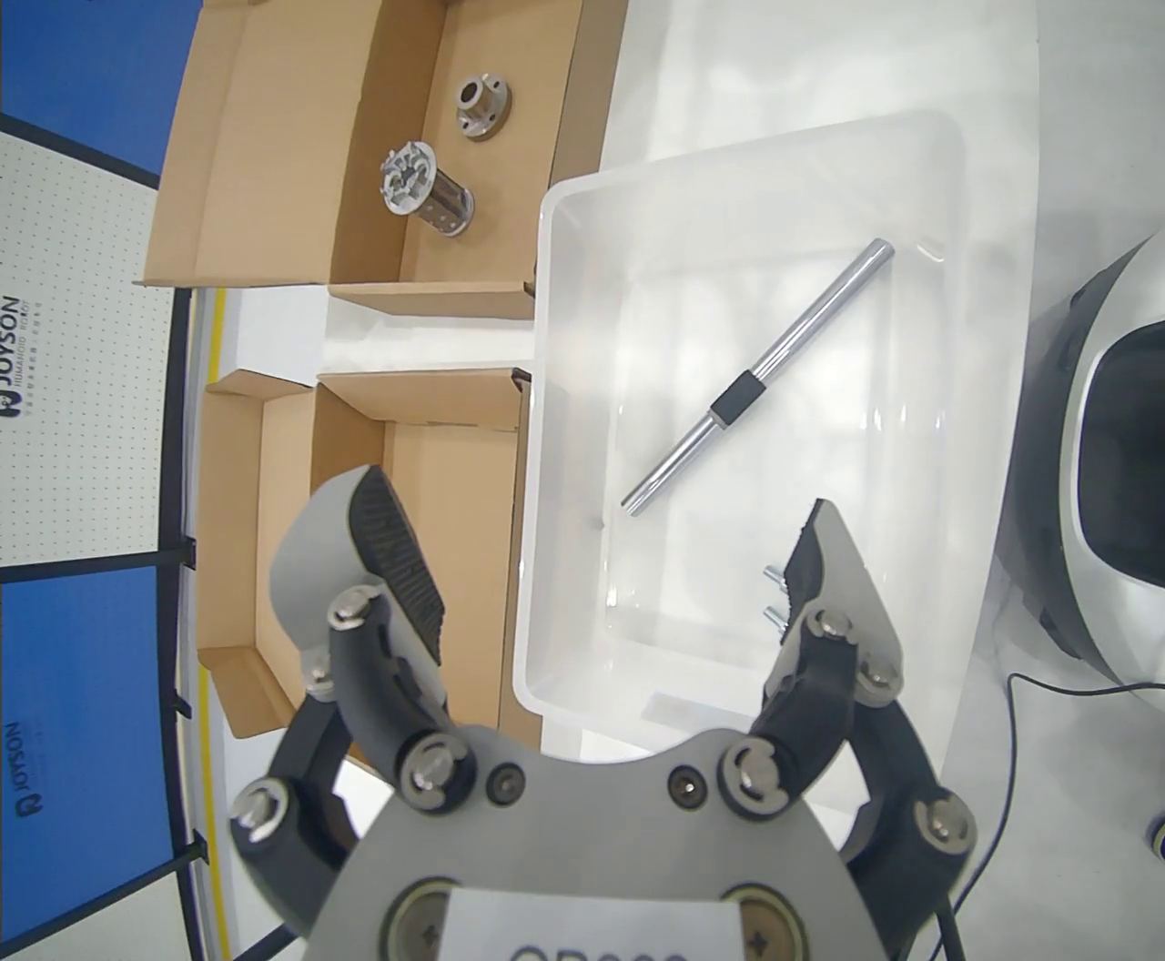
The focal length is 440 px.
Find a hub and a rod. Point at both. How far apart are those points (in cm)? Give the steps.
Hub: at (481, 105), depth: about 32.7 cm
Rod: at (761, 375), depth: about 26.7 cm
Gap in the image plane: about 29.6 cm
Depth gap = 32.7 - 26.7 = 6.0 cm
Distance = sqrt(gap in the image plane^2 + depth gap^2) = sqrt(29.6^2 + 6.0^2) = 30.2 cm
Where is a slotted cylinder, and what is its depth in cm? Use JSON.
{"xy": [424, 186], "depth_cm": 31.0}
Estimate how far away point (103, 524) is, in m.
1.33
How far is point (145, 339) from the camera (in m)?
1.35
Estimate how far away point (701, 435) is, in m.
0.28
